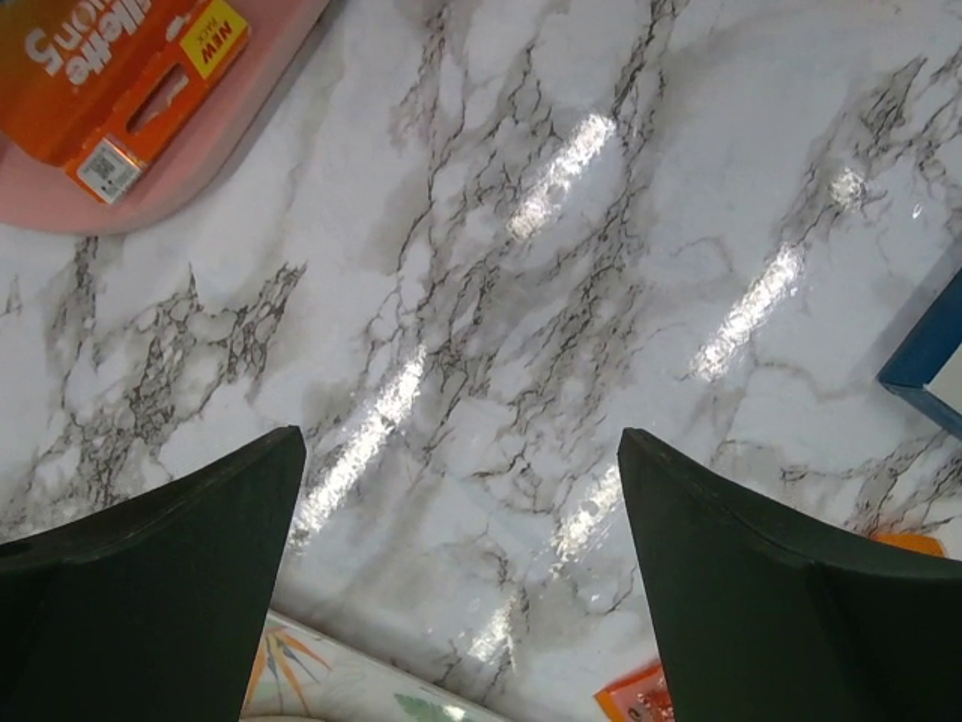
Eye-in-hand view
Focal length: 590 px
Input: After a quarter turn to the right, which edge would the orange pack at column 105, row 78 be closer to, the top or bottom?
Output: top
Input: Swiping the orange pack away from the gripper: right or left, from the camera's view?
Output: left
